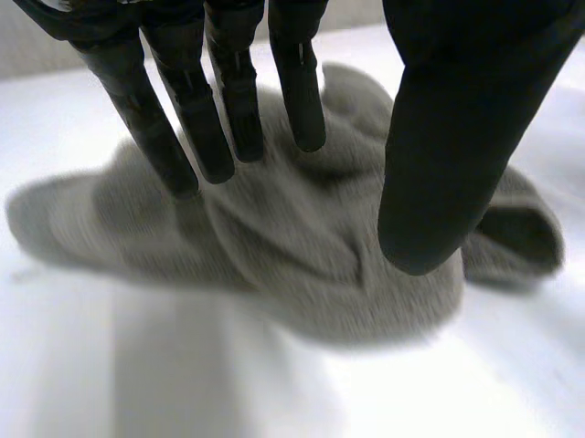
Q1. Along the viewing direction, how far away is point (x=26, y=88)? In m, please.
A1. 0.62

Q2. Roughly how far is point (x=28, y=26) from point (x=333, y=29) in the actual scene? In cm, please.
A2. 59

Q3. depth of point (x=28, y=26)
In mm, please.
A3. 615

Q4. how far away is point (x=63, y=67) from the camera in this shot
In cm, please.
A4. 67

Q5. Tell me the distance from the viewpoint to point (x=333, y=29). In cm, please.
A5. 82

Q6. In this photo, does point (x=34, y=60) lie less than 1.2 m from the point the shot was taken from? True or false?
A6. True

